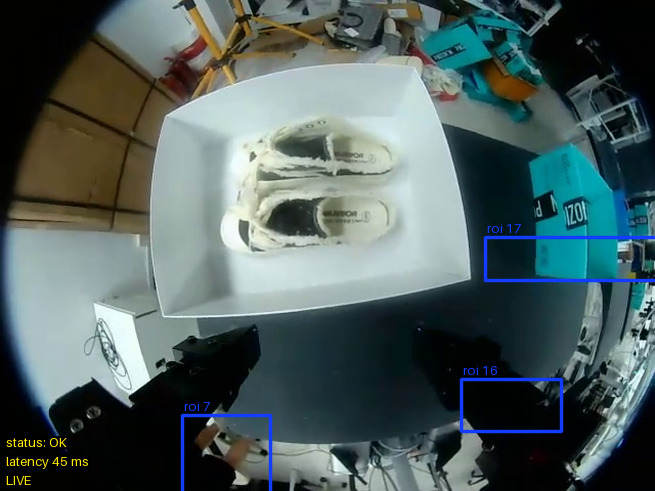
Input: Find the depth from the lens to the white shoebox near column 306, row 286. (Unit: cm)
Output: 34.1
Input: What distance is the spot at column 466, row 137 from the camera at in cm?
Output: 34.4
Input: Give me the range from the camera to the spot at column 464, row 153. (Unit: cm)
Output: 34.4
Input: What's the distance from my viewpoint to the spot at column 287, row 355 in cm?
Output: 34.5
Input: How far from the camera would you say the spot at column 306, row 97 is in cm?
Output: 26.3
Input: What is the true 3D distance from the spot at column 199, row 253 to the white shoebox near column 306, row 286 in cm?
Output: 19.1
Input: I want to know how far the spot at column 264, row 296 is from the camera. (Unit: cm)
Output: 32.3
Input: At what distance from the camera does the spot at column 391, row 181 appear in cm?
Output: 33.8
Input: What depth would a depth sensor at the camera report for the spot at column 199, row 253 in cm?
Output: 31.0
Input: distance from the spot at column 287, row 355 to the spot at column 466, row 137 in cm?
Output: 55.4
